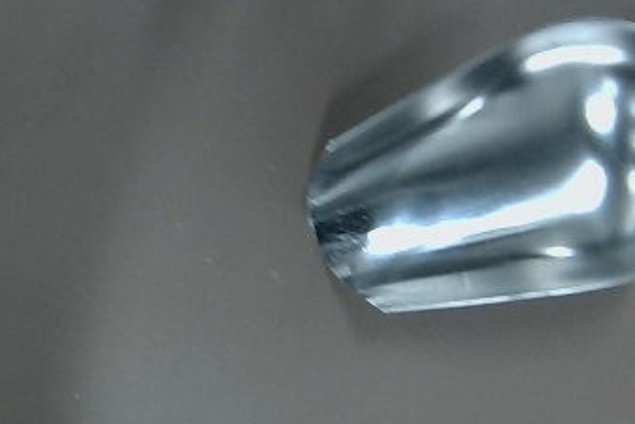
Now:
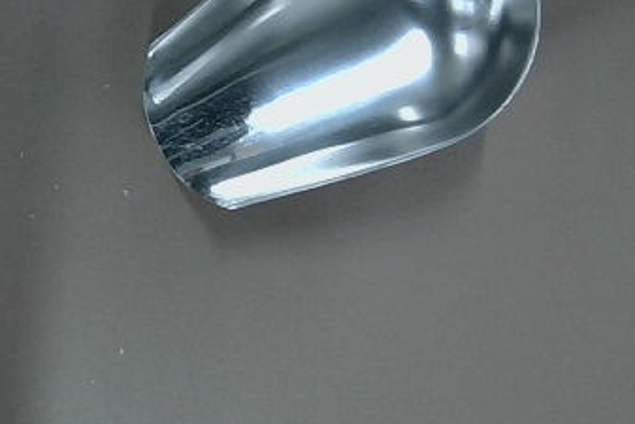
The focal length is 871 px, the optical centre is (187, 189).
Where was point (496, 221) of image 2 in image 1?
[634, 355]
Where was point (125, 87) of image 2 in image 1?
[290, 171]
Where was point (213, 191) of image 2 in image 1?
[365, 291]
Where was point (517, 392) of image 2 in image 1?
out of view
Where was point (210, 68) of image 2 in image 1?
[382, 171]
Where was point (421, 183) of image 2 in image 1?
[565, 307]
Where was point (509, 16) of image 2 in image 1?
out of view
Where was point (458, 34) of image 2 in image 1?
out of view
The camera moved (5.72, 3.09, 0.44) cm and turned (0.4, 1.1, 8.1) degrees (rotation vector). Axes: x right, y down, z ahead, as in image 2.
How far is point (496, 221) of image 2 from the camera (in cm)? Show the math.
Match in image 1: (634, 355)
Lens distortion: small
Corrected for the turn = (634, 355) rotated by (-0.4, -1.1, -8.1) degrees = (633, 297)
Shift in x = 633 - 496 = 137 px
Pixels from centre = 633 - 187 = 446 px
Depth = (focal length · move right - pixels from centre · move ahead) / shift = (871 · 5.72 - 446 · 0.44) / 137 = (4982.12 - 196.24) / 137 = 4785.88 / 137 = 34.9 cm
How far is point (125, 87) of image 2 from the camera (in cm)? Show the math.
Match in image 1: (290, 171)
Lens distortion: small
Corrected for the turn = (290, 171) rotated by (-0.4, -1.1, -8.1) degrees = (270, 164)
Shift in x = 270 - 125 = 145 px
Pixels from centre = 270 - 187 = 83 px
Depth = (focal length · move right - pixels from centre · move ahead) / shift = (871 · 5.72 - 83 · 0.44) / 145 = (4982.12 - 36.52) / 145 = 4945.6 / 145 = 34.1 cm
